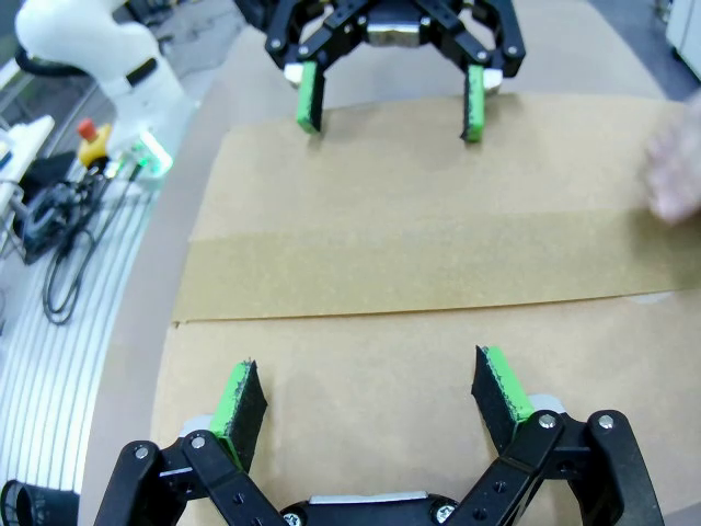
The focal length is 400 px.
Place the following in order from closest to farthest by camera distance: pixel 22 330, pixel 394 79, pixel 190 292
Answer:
pixel 190 292, pixel 394 79, pixel 22 330

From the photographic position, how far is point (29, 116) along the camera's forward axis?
2.02 metres

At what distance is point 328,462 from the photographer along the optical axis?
13.2cm

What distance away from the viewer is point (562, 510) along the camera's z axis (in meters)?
0.11

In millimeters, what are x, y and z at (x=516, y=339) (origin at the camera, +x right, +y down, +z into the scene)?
(63, 26, 142)

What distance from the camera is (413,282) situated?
163mm

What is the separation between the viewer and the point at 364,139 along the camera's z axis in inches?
8.48

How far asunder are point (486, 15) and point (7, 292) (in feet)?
2.93

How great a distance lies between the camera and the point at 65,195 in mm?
614

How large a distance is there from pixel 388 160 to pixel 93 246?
58.7cm

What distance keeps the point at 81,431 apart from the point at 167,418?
16.52 inches

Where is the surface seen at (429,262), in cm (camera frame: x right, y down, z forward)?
(3.3, -0.4, 16.6)

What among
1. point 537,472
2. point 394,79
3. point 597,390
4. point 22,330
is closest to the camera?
point 537,472

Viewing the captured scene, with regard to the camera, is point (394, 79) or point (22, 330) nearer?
point (394, 79)

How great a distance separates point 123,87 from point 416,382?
58.0cm

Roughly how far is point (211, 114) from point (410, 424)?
45.0cm

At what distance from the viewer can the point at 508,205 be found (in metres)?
0.17

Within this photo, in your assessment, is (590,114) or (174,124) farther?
(174,124)

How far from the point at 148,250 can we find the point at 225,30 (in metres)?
2.66

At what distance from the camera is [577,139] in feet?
0.62

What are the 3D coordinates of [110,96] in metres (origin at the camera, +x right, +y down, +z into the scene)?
(-0.371, -0.268, 0.495)

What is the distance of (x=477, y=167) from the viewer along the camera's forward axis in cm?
18.9

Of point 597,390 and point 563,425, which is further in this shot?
point 597,390
